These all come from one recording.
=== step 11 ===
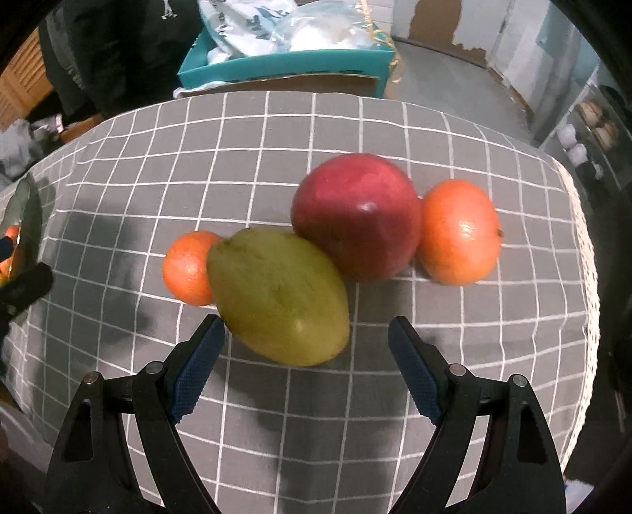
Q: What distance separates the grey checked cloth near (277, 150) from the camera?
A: It's 184 millimetres away.
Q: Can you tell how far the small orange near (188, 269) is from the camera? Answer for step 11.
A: Close to 123 millimetres.
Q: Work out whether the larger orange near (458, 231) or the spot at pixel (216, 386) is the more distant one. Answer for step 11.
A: That would be the spot at pixel (216, 386).
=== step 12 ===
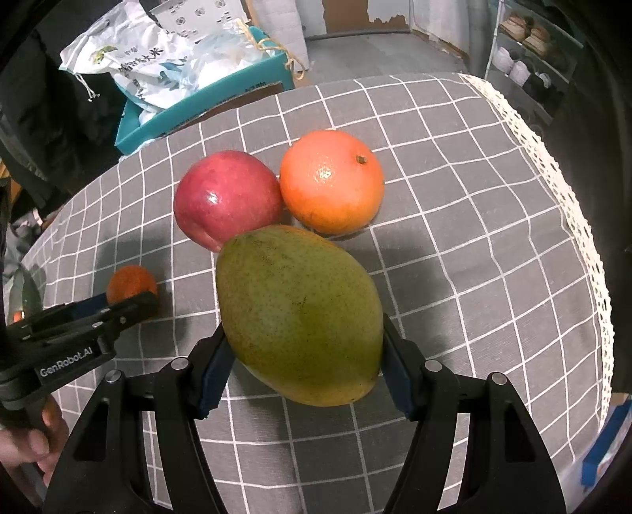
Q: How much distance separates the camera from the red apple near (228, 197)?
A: 121 millimetres or so.
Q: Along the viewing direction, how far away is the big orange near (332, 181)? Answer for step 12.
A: Looks like 125 millimetres.
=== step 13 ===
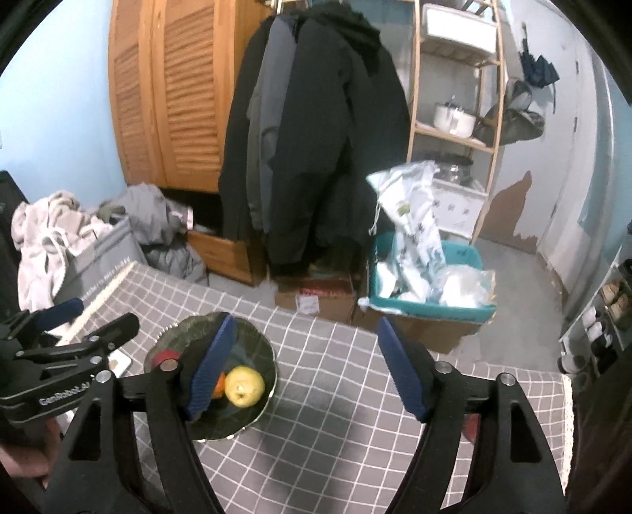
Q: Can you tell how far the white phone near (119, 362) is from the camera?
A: Somewhere near 351 millimetres.
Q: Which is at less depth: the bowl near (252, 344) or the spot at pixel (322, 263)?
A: The bowl near (252, 344), by the look of it.
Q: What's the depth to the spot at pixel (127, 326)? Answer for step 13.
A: It's 131 millimetres away.
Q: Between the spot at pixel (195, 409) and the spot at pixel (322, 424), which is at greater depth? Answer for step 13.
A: It would be the spot at pixel (322, 424).
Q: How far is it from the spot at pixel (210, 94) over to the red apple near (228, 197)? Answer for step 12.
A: About 333 millimetres, straight-line.
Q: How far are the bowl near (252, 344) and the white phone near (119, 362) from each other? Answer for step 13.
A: That's roughly 298 millimetres.
